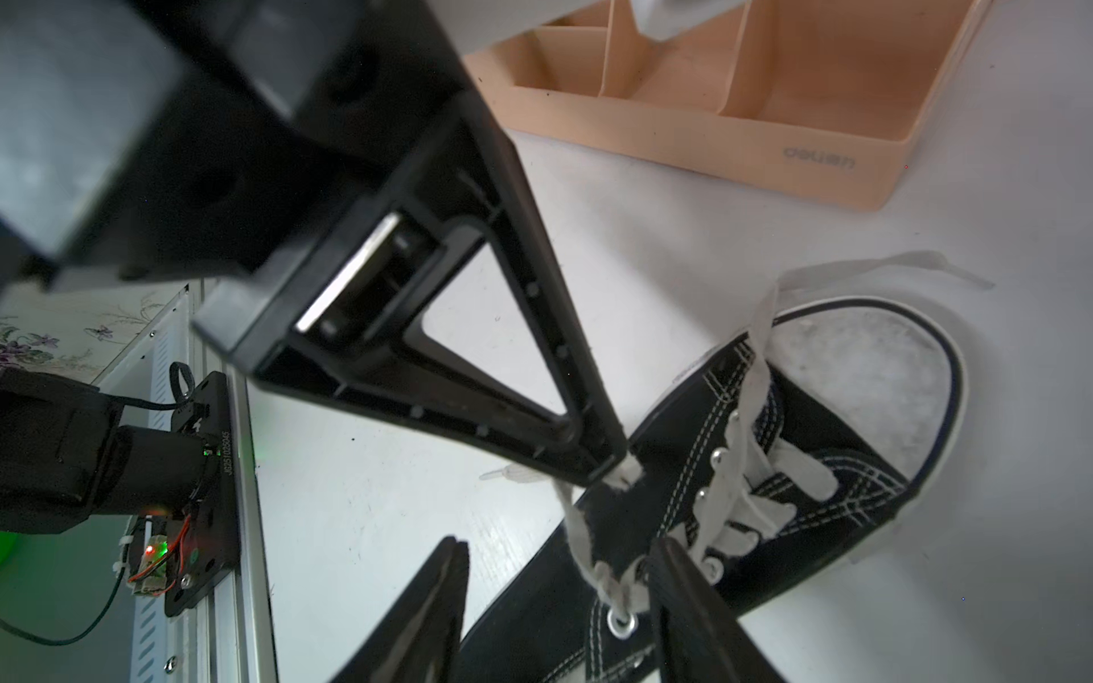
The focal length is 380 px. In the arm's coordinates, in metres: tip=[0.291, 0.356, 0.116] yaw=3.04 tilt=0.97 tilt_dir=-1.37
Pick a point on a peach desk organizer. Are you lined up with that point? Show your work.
Peach desk organizer: at (787, 98)
Where the gripper would land, going straight down: (640, 549)
Gap right in the image ≈ 0.113 m
Gap up in the image ≈ 0.225 m
Image right, in the arm's axes = (cos(yaw), sin(yaw)) = (cos(3.04), sin(3.04)) = (-0.995, 0.101)
Image up, in the arm's axes = (-sin(yaw), cos(yaw)) = (-0.101, -0.995)
Move = gap right × image right + gap up × image up = 0.113 × (-0.995, 0.101) + 0.225 × (-0.101, -0.995) = (-0.135, -0.212) m
New position = tip + move = (0.291, 0.356) + (-0.135, -0.212) = (0.156, 0.144) m
Distance to move = √((-0.135)² + (-0.212)²) = 0.251 m
Lined up (within 0.02 m)? 0.251 ≥ 0.02, so no
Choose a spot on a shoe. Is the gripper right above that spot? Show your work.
Shoe: at (791, 447)
Where the gripper would land, going straight down: (640, 549)
Gap right in the image ≈ 0.066 m
Gap up in the image ≈ 0.032 m
Image right, in the arm's axes = (cos(yaw), sin(yaw)) = (cos(3.04), sin(3.04)) = (-0.995, 0.101)
Image up, in the arm's axes = (-sin(yaw), cos(yaw)) = (-0.101, -0.995)
Move = gap right × image right + gap up × image up = 0.066 × (-0.995, 0.101) + 0.032 × (-0.101, -0.995) = (-0.069, -0.025) m
New position = tip + move = (0.291, 0.356) + (-0.069, -0.025) = (0.222, 0.331) m
Distance to move = √((-0.069)² + (-0.025)²) = 0.073 m
Lined up (within 0.02 m)? 0.073 ≥ 0.02, so no
